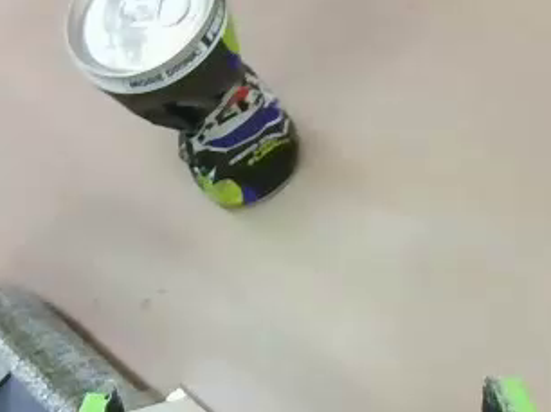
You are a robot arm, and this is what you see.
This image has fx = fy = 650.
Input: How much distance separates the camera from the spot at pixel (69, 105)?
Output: 13.8 inches
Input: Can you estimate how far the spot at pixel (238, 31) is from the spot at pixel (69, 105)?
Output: 4.0 inches
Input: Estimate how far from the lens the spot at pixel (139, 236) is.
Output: 12.5 inches
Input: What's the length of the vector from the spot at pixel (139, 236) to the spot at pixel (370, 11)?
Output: 6.7 inches
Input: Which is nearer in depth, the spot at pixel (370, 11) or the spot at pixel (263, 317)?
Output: The spot at pixel (263, 317)
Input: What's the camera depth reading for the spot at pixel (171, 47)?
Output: 7.8 inches
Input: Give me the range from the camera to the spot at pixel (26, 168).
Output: 13.4 inches
